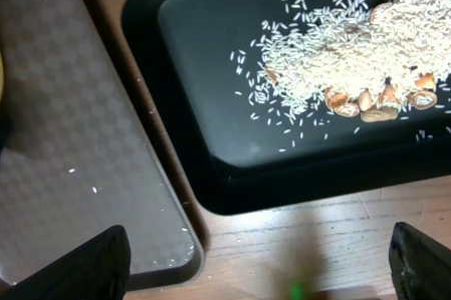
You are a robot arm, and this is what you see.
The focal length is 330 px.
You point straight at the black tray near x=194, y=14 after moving 47 mm to the left and 50 mm up.
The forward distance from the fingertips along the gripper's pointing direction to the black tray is 194 mm.
